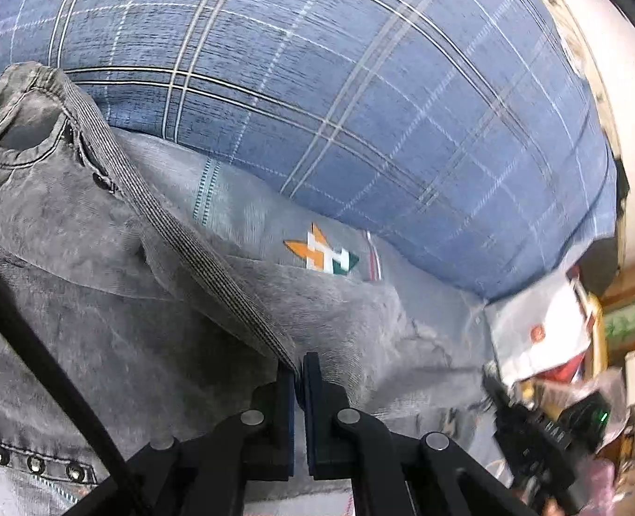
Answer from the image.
How far into the scene is point x=321, y=101, counting from the camera in centimetres? 24.9 centimeters
Would you say point x=476, y=237 is behind point x=422, y=157, depth-wise, from the camera's view? yep
What's the spatial distance between point x=353, y=195 and point x=321, y=101 in centimetres? 12.7 centimeters
i need the depth for point x=216, y=396
Give it in centimetres. 16.8 centimeters
Could you check if point x=375, y=432 is closer to the camera than 4.3 centimeters? nope
camera to point x=353, y=195 distance pls
Give it in centimetres. 34.5 centimeters
